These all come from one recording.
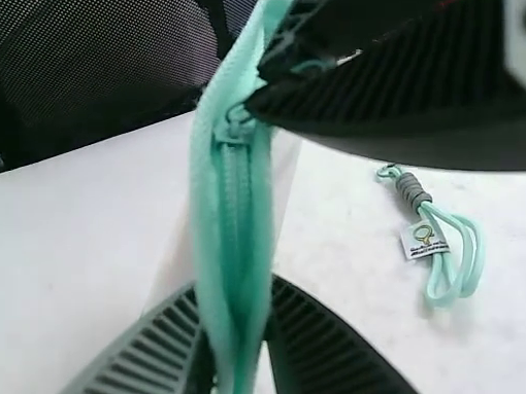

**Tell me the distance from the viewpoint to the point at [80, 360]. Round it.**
25 centimetres

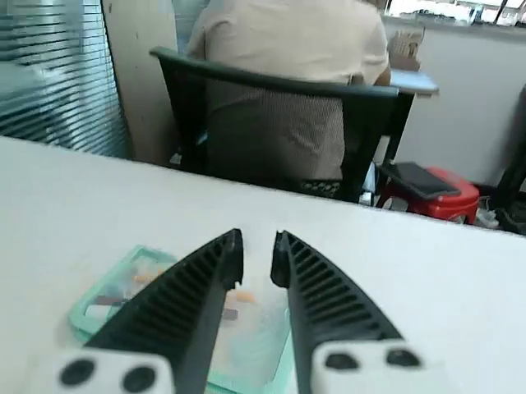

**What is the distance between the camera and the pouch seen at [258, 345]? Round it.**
36 centimetres

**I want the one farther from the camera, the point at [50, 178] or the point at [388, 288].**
the point at [50, 178]

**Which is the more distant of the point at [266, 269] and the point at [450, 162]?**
the point at [450, 162]

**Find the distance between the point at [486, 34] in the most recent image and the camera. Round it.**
177 centimetres

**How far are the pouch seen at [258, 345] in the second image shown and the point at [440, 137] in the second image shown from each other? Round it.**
198 centimetres

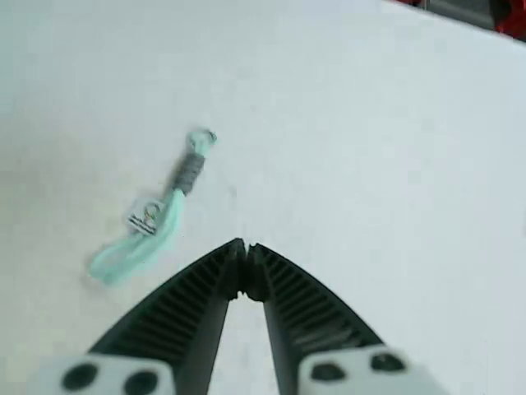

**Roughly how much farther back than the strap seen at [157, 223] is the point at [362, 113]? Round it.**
5 centimetres

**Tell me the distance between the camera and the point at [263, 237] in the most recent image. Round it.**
31 centimetres

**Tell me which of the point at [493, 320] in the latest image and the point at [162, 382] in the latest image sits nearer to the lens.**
the point at [162, 382] in the latest image

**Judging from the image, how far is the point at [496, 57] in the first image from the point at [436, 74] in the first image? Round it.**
1 centimetre

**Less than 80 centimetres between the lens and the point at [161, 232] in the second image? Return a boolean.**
true

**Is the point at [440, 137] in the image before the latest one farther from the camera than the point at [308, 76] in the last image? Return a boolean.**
true

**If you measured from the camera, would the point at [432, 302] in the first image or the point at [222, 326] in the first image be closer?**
the point at [222, 326] in the first image

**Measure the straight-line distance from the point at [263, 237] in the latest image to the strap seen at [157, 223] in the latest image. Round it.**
9 centimetres

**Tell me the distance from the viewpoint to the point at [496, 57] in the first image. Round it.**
7 centimetres

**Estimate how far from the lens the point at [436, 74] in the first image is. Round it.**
8 centimetres

